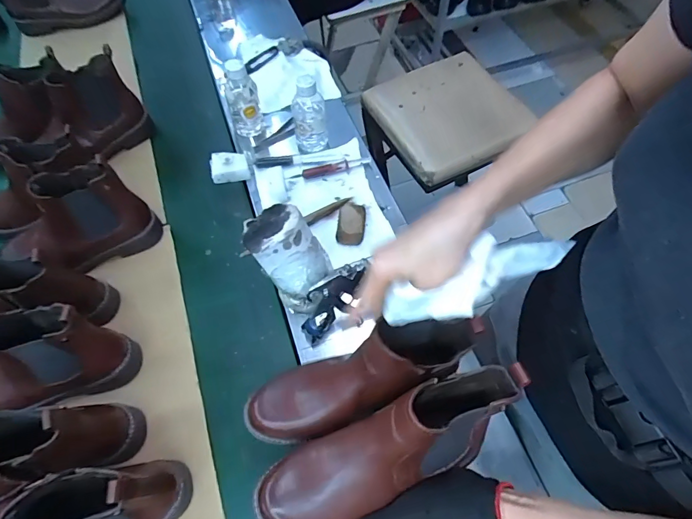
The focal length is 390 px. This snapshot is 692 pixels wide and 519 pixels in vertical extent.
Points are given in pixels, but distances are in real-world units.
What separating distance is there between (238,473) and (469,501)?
0.289 metres

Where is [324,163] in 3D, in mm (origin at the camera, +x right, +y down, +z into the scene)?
(-39, -171, 701)

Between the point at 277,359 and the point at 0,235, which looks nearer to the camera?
the point at 277,359

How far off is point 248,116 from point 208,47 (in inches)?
13.92

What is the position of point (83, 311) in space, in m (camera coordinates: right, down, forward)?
(-0.380, 0.076, 0.568)

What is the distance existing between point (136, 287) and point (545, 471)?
0.636 meters

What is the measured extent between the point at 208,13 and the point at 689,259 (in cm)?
114.5

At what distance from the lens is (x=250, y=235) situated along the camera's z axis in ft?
1.624

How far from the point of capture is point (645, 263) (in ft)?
0.792

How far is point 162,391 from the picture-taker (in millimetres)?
552

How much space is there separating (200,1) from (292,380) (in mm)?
1027

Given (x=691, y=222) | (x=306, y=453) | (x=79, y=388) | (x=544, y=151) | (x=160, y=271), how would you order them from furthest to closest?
(x=160, y=271) > (x=79, y=388) > (x=306, y=453) > (x=544, y=151) > (x=691, y=222)

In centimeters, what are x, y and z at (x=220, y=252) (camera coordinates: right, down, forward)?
(-21.3, -1.2, 66.5)

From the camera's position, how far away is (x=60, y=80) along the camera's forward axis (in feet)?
2.210

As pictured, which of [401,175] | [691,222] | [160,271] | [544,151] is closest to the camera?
[691,222]

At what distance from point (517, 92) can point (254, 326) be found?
2.062 meters

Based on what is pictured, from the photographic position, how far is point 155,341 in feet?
1.915

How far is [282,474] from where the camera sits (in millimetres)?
386

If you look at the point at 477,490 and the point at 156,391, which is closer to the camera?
the point at 477,490

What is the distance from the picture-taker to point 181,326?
0.597 meters

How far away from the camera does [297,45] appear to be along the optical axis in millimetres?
849

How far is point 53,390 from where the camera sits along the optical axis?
51.7 cm

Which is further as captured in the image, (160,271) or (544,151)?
(160,271)
